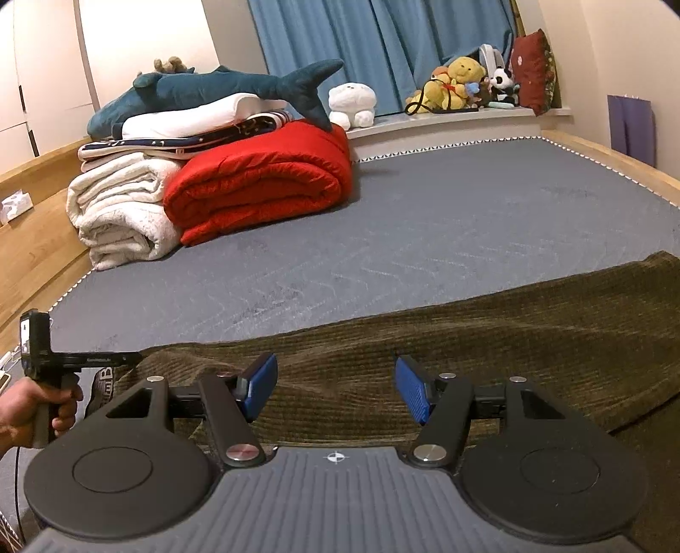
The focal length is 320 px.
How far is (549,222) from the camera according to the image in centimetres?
49.1

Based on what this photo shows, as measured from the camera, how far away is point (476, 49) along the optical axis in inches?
50.34

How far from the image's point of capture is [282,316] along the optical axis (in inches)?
19.08

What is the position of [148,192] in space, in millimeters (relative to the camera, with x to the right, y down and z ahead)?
(-633, -314, 907)

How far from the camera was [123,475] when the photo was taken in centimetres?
4.3

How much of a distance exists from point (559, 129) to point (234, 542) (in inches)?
60.13

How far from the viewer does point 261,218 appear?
2.904ft

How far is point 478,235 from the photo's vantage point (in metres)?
0.524

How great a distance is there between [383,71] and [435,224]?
1.441 m

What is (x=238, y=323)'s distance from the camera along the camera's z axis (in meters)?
0.502

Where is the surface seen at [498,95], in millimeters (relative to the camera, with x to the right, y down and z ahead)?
(731, -864, 1128)

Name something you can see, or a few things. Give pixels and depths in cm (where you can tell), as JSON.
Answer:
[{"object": "grey quilted mattress", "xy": [425, 221], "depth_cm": 62.7}, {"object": "olive-brown corduroy pants", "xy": [489, 340]}, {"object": "rolled white fleece blanket", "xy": [119, 209], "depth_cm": 89.5}, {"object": "folded red quilt", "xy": [264, 183], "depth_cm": 81.0}, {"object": "blue plush shark", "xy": [221, 89], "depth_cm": 87.4}]

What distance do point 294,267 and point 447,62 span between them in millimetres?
1622

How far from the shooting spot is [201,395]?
8.2 centimetres

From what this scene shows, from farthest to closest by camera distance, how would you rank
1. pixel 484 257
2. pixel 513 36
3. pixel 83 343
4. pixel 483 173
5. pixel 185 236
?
1. pixel 513 36
2. pixel 185 236
3. pixel 483 173
4. pixel 83 343
5. pixel 484 257

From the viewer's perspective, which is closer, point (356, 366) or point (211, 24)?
point (356, 366)

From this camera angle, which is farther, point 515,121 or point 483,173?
point 515,121

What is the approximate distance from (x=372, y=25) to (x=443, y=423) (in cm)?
202.7
